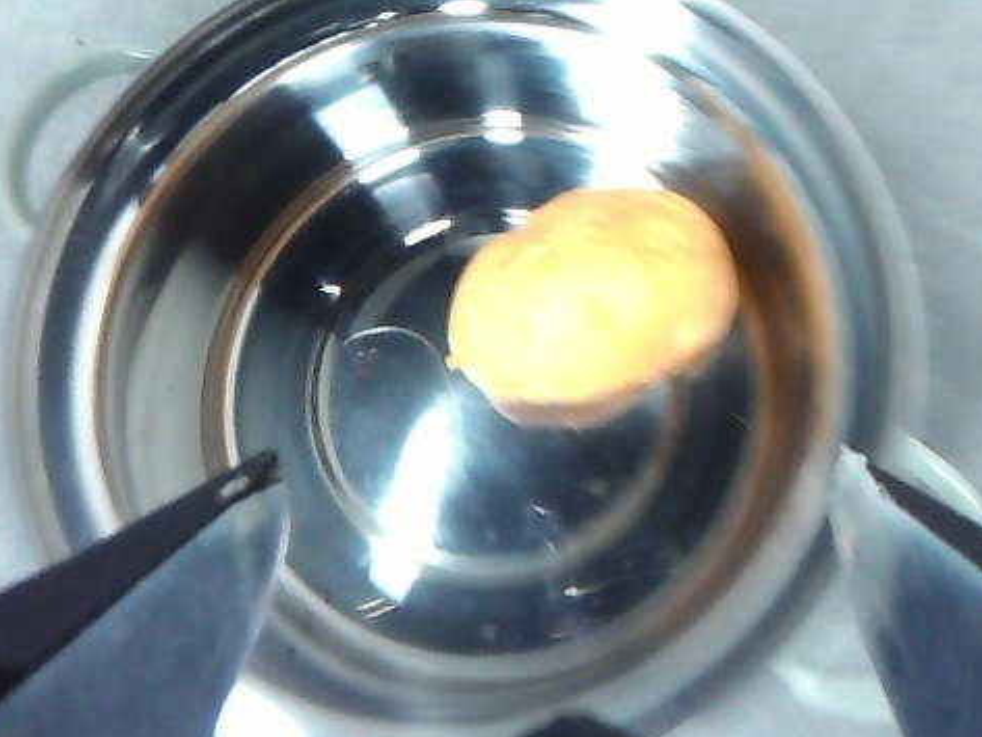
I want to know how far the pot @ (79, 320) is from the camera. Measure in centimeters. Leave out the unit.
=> 25.6
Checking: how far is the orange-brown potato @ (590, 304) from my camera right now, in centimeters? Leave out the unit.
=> 26.8
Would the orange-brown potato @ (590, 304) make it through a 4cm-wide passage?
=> No.
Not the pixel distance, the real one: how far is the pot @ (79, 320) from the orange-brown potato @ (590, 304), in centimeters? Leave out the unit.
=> 14.0
